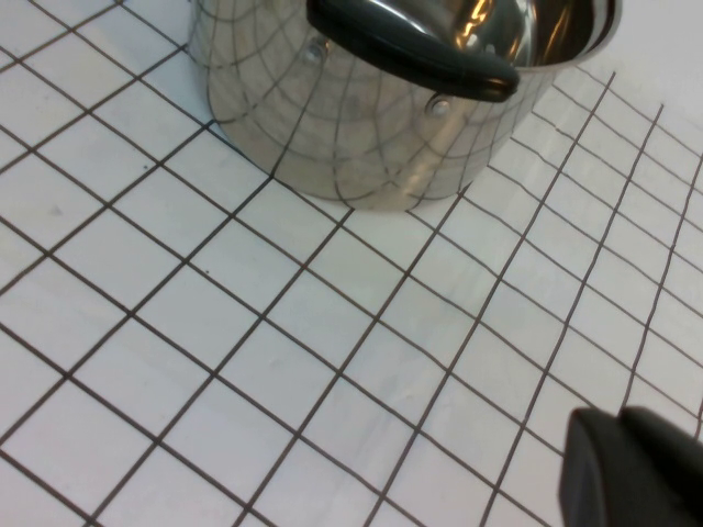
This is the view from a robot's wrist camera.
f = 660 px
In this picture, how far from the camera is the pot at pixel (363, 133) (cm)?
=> Around 32.7 cm.
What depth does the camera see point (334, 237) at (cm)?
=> I'd estimate 37.7 cm.
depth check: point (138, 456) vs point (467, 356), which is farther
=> Point (467, 356) is deeper.
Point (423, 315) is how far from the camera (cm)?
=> Somewhere near 37.1 cm.
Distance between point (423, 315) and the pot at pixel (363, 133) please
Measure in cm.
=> 10.8 cm or so.
